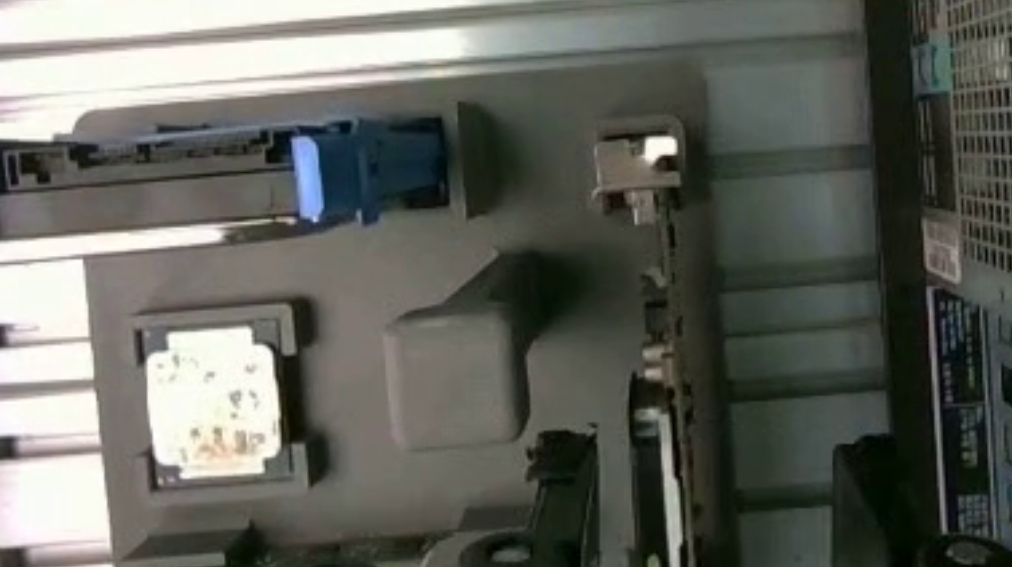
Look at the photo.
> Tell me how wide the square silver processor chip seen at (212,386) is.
4.4 centimeters
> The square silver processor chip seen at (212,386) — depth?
34.8 centimeters
